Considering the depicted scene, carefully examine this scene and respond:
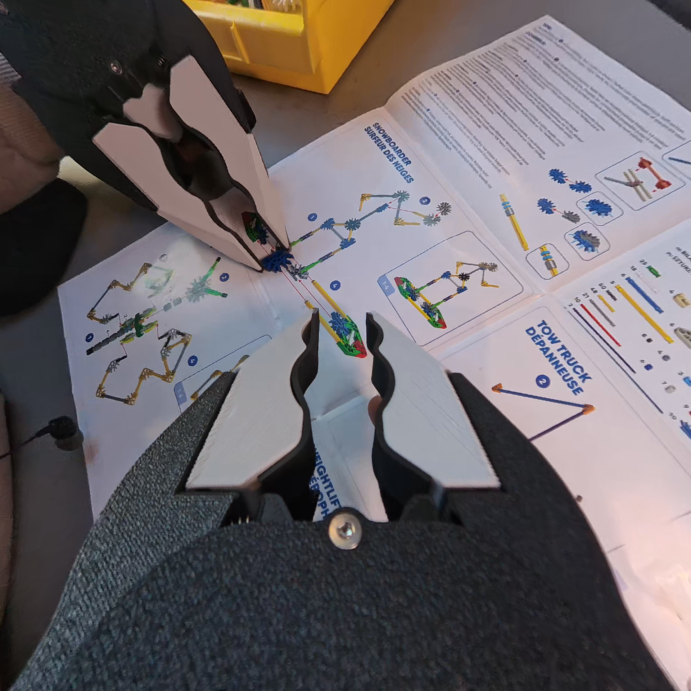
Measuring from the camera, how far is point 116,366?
19.6 centimetres

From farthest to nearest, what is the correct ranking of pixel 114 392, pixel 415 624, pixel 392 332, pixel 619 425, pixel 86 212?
pixel 86 212 > pixel 114 392 > pixel 619 425 > pixel 392 332 > pixel 415 624

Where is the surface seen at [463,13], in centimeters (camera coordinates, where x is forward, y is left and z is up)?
(23.5, -9.6, 26.9)

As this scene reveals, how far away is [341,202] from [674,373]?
208 millimetres

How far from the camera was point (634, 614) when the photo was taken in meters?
0.119

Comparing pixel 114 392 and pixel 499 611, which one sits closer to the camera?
pixel 499 611

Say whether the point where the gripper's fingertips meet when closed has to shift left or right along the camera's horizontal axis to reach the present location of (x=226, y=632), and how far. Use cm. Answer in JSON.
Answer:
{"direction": "left", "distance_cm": 1.7}

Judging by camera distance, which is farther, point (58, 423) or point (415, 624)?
point (58, 423)

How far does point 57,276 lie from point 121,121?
0.143 meters

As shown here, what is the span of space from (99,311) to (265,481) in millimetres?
227

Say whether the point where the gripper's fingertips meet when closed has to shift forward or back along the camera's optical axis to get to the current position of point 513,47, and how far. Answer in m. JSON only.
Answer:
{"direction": "forward", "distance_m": 0.063}

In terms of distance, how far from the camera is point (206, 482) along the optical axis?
0.064m

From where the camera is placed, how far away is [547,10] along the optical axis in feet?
0.723

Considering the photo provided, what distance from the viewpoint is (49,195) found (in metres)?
0.235

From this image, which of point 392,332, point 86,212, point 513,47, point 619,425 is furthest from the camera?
point 86,212

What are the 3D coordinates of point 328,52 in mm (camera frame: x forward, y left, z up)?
(210, 12, 212)

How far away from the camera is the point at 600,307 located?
155 mm

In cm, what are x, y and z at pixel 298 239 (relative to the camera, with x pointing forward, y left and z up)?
(20.0, 3.3, 7.4)

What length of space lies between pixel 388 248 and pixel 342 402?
10.2 cm

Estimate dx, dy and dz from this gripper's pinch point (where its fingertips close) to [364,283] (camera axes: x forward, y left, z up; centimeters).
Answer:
(3.0, -1.2, 2.5)

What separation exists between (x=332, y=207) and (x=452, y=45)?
16.8cm

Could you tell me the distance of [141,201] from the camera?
0.161 m

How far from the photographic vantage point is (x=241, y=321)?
0.190 meters

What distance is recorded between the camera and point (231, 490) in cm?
6.2

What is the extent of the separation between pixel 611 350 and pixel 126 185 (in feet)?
0.885

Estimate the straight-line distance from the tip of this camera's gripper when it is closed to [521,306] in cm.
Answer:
9.9

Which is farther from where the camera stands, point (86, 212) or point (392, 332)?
point (86, 212)
